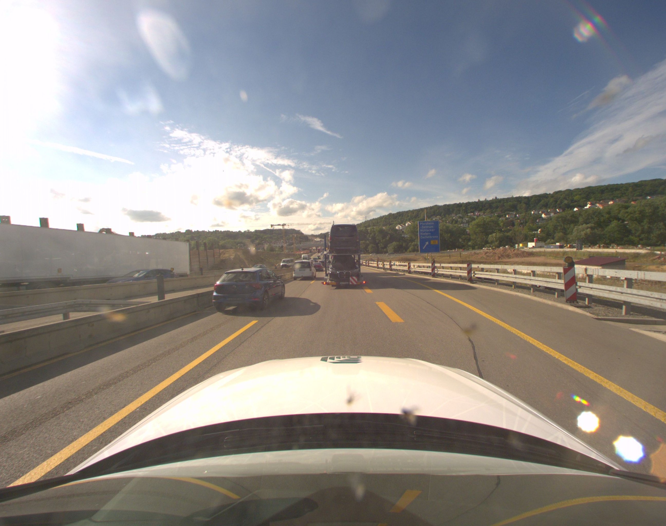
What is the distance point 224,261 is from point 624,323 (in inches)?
2329

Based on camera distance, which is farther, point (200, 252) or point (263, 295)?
point (200, 252)

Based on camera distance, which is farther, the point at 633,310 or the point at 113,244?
the point at 113,244

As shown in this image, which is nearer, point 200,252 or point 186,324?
point 186,324

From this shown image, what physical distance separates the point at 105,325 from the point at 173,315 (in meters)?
2.06

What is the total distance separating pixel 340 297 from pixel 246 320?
4.86m

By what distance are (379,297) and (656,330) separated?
7261 mm

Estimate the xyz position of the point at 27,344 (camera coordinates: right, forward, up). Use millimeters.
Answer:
(-5033, 4043, -1327)

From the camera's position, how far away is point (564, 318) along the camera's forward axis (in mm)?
6257

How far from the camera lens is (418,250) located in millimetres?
23548

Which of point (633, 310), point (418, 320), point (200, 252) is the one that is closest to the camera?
point (418, 320)

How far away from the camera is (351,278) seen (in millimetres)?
14161

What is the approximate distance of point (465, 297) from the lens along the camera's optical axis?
9838 millimetres

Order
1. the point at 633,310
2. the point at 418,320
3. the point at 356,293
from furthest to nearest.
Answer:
the point at 356,293 > the point at 633,310 > the point at 418,320

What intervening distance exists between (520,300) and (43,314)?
14018 mm

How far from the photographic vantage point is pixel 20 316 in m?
5.80

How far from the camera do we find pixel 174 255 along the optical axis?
23.7 meters

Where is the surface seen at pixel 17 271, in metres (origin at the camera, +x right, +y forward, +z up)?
(-16.96, 13.21, -0.53)

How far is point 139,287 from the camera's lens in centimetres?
1400

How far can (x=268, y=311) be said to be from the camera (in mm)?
8299

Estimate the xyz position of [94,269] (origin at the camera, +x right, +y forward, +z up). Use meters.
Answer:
(-16.43, 16.88, -0.55)

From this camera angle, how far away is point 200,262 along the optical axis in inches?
1844

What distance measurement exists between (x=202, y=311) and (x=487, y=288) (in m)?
12.7
